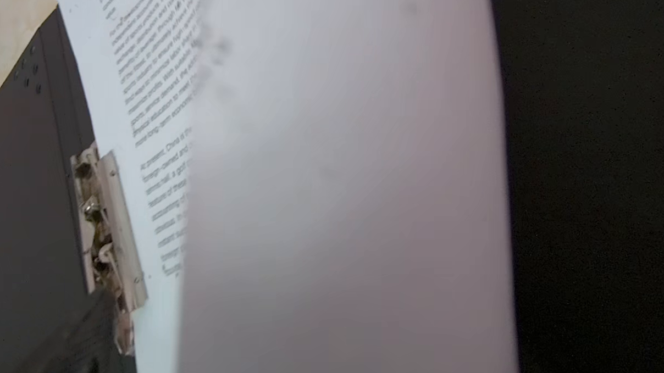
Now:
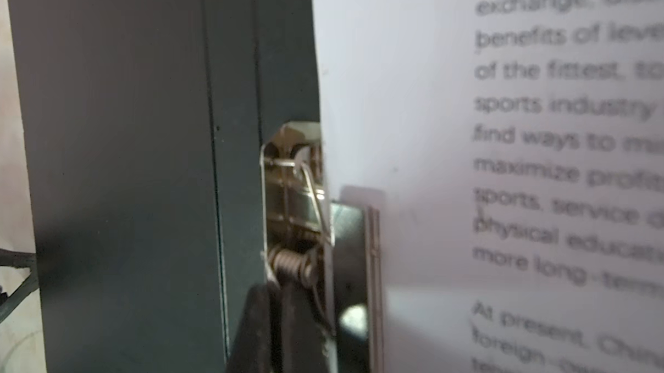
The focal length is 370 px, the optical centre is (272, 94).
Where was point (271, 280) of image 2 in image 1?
moved
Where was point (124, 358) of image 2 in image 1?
out of view
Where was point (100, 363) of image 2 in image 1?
out of view
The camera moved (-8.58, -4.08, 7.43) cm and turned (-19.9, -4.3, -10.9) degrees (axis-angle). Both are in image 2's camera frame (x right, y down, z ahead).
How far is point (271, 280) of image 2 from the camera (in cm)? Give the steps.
Same point in image 1: it moved, so can't triangulate
Estimated depth ≈ 9.3 cm
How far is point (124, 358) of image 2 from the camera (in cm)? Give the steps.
Same point in image 1: out of view, so can't triangulate
Estimated depth ≈ 19.9 cm
